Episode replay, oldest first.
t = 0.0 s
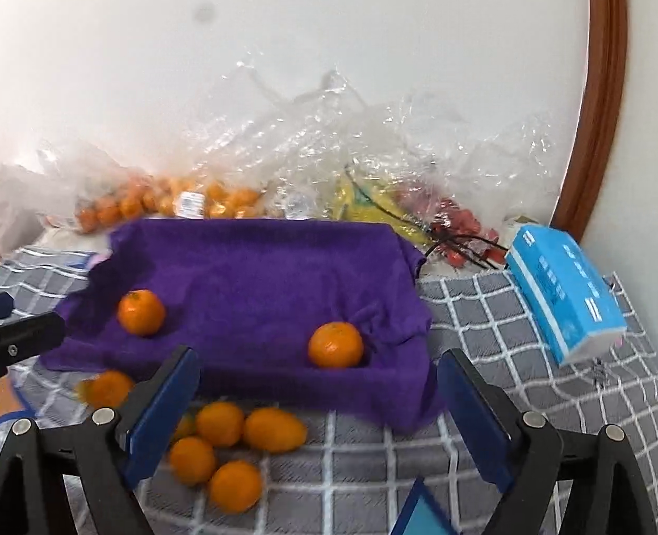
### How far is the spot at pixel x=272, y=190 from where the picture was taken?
~418 mm

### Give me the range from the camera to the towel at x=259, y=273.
~350 mm

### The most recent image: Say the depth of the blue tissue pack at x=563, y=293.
~252 mm

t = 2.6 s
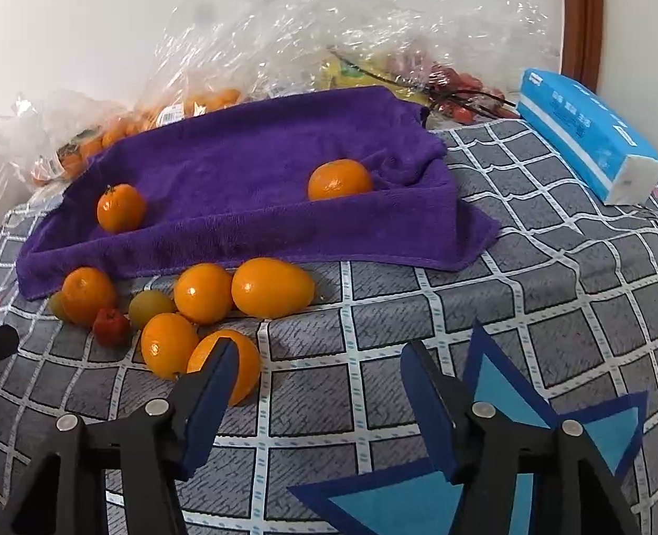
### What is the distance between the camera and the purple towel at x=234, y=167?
~281 mm

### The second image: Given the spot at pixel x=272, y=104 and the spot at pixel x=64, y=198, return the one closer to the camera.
the spot at pixel x=64, y=198

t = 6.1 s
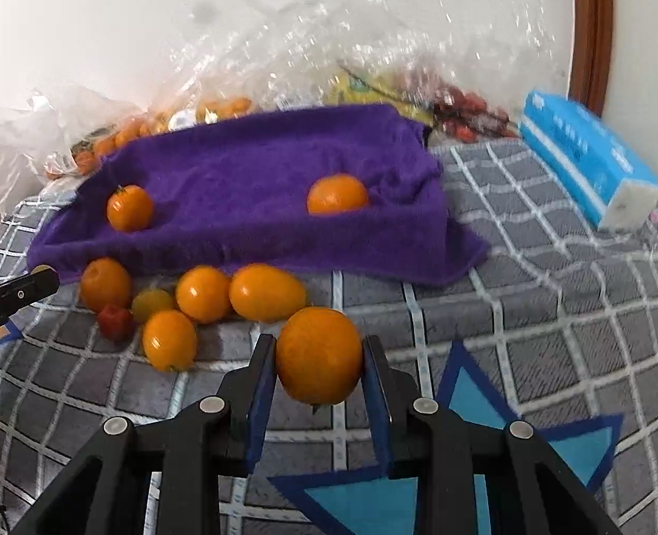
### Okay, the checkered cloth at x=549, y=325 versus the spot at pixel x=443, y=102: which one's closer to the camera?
the checkered cloth at x=549, y=325

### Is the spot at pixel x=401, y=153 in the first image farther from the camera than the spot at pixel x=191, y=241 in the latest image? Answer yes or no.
yes

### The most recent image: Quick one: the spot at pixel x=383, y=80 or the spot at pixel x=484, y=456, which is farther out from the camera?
the spot at pixel x=383, y=80

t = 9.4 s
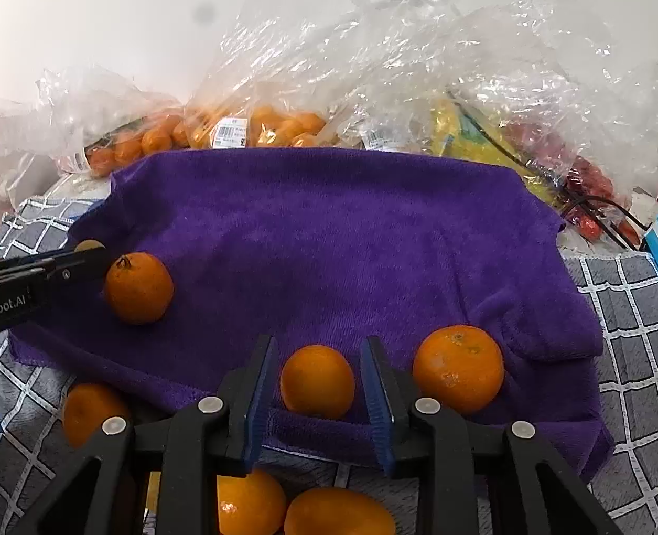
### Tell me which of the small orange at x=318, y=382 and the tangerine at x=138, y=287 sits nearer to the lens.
the small orange

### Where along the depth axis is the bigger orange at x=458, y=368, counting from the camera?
~121 mm

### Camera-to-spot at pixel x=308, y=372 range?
~126 mm

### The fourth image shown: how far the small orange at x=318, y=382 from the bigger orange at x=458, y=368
~57 mm

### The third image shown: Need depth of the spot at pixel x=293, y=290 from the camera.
~174 mm

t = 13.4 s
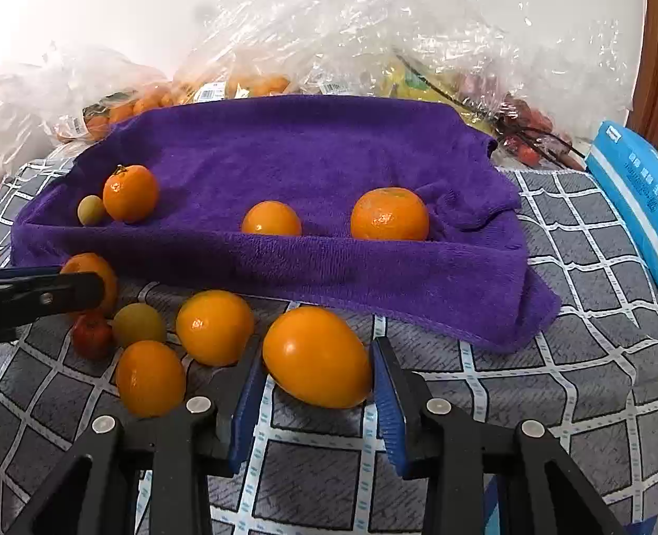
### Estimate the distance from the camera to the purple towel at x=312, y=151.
~263 mm

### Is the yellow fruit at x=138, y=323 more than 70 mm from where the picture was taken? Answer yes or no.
yes

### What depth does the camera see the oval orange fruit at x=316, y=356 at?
~99 mm

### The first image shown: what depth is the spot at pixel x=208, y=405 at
~203 mm

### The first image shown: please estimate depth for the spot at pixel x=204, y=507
~159 mm

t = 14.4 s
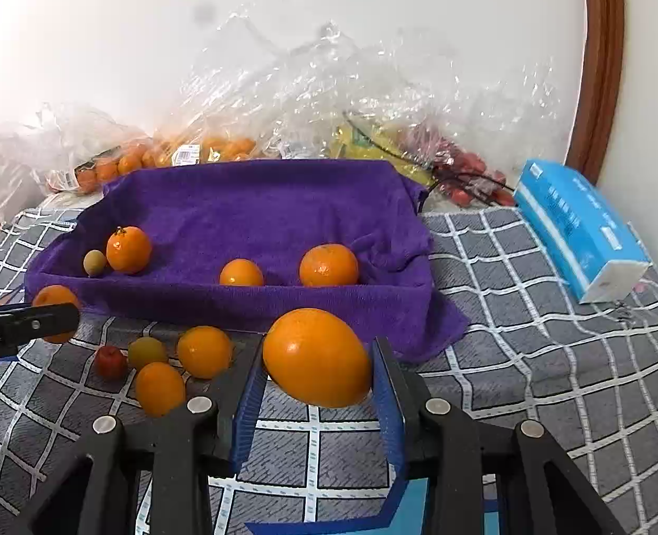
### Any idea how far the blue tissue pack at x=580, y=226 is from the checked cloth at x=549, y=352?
~126 mm

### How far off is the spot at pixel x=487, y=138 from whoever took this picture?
~362 mm

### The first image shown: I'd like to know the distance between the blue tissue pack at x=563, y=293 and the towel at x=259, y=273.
~320 mm

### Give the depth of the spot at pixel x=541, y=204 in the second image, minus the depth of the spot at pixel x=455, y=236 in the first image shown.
-176 mm

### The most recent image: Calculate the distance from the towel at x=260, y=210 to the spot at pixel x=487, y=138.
~300 mm

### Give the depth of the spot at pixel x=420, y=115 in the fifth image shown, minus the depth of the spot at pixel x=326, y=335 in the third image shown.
160 mm

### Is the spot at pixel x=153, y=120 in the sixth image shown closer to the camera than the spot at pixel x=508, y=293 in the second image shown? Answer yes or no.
no

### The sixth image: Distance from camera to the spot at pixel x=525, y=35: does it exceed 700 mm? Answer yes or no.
no

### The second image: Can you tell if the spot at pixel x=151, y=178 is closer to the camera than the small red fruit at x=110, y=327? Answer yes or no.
no

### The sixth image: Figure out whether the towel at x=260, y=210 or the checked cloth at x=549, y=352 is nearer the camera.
the checked cloth

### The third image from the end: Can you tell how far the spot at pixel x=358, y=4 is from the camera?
~244 mm

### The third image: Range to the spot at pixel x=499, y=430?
~71 mm

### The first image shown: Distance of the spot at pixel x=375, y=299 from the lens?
~315 mm

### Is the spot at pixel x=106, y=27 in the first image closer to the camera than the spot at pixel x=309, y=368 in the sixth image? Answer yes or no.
no

